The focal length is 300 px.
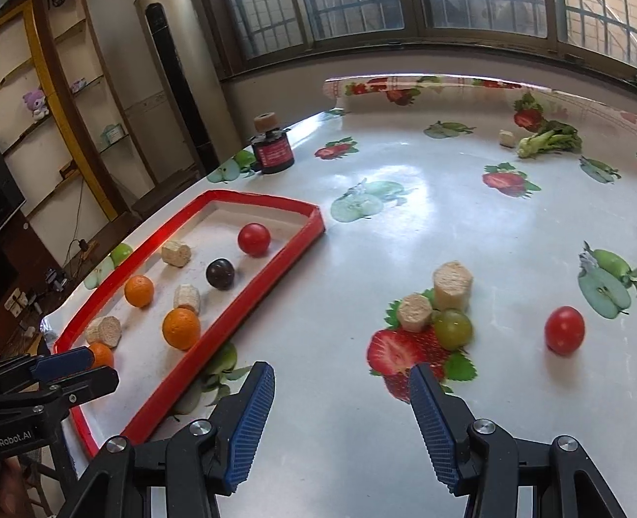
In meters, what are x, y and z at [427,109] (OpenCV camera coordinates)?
(0.209, -0.302, 0.521)

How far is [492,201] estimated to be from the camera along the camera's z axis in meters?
0.282

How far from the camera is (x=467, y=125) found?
45.7cm

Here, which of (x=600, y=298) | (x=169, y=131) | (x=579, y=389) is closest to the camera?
(x=579, y=389)

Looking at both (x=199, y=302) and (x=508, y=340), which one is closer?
(x=508, y=340)

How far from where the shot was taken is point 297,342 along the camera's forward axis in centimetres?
21.5

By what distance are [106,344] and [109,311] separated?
7.9cm

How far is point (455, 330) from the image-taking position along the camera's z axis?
167 mm

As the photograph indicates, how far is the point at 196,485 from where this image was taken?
50 mm

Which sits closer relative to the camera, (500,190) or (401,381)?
(401,381)

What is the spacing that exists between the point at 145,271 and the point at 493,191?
0.429 m

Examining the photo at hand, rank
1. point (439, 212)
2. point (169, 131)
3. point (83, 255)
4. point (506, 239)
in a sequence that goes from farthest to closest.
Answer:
point (169, 131), point (83, 255), point (439, 212), point (506, 239)

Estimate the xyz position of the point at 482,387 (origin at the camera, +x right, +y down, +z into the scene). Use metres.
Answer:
(0.100, 0.077, 0.153)

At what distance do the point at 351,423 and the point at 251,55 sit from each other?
2329mm

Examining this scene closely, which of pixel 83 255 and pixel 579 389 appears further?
pixel 83 255

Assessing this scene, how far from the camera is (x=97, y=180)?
61.64 inches

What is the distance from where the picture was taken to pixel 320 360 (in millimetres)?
199

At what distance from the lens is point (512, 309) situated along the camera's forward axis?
0.186 metres

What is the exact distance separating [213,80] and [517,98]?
6.110ft

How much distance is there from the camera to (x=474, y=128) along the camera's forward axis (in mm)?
443

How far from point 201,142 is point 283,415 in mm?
2000

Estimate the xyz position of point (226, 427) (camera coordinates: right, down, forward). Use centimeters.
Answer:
(-2.7, 4.7, 7.4)

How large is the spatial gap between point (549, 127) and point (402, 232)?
14.86 inches
